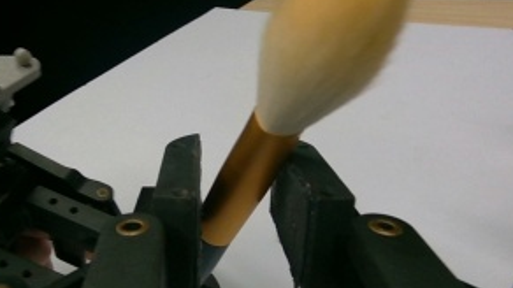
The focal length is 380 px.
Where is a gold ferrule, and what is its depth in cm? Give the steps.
Position in the image: (260, 150)
Endpoints: (220, 170), (263, 195)
Size in the image = √((263 - 220)² + (195 - 170)²) = 50 px
Actual size ≈ 1.2 cm
Depth = focal length × actual size / size in the image = 380 × 1.2 / 50 = 9.1 cm
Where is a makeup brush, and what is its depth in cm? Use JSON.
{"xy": [336, 20], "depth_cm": 6.0}
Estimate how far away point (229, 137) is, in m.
0.321
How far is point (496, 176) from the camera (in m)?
0.209
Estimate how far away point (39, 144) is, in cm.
43.0
